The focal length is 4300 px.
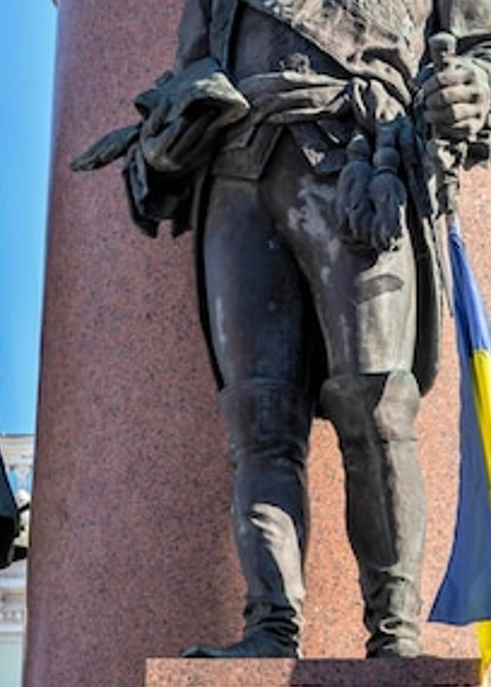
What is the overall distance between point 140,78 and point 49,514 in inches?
47.0

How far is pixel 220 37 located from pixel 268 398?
3.08 feet

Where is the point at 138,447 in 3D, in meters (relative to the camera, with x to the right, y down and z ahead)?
(-0.27, 0.26, 11.01)

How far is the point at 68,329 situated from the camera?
37.4 feet

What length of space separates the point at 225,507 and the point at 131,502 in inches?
11.0

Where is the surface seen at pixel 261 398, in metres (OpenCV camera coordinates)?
(0.04, 0.13, 10.27)

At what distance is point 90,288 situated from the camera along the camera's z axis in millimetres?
11375

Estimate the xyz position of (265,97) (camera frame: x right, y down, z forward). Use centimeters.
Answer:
(5, -59, 1038)

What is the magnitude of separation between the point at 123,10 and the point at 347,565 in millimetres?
1792

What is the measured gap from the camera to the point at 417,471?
33.4ft

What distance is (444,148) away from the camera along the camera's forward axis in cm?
1016

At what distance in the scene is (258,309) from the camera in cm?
1035

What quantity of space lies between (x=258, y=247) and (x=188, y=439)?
2.38 ft

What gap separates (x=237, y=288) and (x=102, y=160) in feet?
1.65

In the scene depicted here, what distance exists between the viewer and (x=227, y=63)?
34.5 feet

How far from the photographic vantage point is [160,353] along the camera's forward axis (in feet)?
36.3

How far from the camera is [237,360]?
10337mm

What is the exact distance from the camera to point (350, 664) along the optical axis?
976 centimetres
